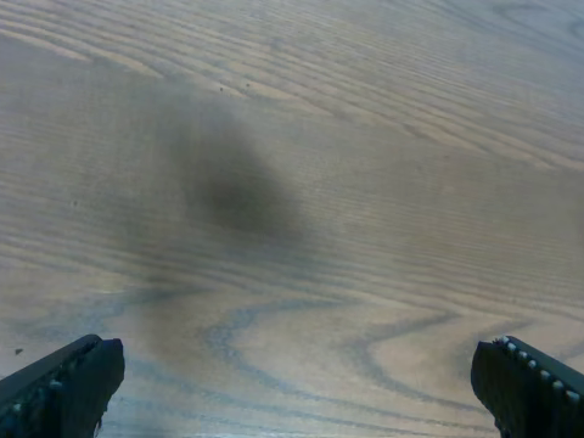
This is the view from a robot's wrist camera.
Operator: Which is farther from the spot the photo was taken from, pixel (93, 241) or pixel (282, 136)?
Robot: Pixel (282, 136).
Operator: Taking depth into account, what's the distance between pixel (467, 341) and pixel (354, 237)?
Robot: 133 mm.
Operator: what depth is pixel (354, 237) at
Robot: 345 mm.
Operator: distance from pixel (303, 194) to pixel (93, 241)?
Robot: 169 mm.
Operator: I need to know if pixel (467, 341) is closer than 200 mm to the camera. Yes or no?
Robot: No.
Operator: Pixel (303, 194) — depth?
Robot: 347 mm.
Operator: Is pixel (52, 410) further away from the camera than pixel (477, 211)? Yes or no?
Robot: No.
